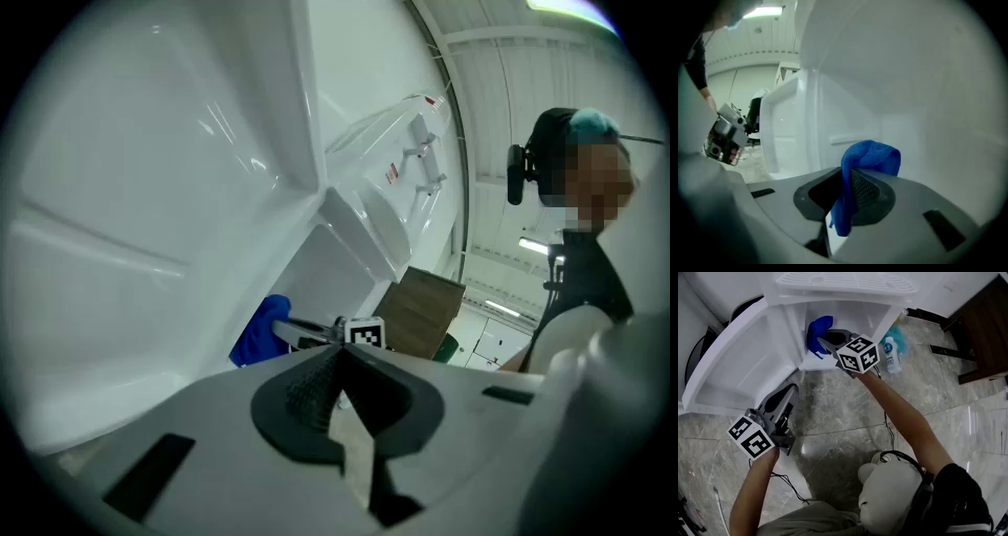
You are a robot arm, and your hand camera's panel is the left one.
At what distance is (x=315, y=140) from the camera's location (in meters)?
0.121

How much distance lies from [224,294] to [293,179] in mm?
149

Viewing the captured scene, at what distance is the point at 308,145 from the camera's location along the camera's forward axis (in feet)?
0.404

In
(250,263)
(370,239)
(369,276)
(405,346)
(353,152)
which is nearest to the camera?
(250,263)

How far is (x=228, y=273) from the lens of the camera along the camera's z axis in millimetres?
150

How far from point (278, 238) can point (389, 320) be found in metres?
1.012

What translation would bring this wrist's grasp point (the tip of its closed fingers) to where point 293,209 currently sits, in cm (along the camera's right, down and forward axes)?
(-5.9, -12.4, 6.9)

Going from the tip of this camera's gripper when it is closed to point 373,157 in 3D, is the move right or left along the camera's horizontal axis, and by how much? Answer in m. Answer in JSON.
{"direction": "right", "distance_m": 0.052}

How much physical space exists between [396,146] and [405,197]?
127mm

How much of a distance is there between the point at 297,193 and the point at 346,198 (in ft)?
0.236

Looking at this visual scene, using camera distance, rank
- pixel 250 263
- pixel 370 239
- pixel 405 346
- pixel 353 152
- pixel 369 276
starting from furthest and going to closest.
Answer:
1. pixel 405 346
2. pixel 369 276
3. pixel 370 239
4. pixel 353 152
5. pixel 250 263

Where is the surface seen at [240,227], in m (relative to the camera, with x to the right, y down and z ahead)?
(-0.098, -0.041, 0.146)

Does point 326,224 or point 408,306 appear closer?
point 326,224

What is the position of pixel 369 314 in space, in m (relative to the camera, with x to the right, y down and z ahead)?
(0.236, 0.335, 1.081)

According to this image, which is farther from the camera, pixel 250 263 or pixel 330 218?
pixel 330 218

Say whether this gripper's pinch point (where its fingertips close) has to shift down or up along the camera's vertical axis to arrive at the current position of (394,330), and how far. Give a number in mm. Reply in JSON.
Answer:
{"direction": "down", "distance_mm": 357}

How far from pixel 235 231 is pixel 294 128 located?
112mm

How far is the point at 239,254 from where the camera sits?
0.153m

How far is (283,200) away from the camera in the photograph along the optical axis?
0.553 ft

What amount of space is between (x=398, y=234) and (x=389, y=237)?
1.7 cm

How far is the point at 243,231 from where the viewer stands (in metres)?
0.149

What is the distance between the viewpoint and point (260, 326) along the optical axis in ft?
0.811

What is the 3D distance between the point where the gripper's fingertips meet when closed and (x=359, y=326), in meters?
0.126

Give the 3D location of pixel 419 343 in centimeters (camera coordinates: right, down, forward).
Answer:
(49.1, 45.6, 82.4)

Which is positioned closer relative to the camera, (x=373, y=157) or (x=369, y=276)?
(x=373, y=157)

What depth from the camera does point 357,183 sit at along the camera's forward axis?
0.217m

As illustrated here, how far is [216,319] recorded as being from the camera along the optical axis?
0.153 meters
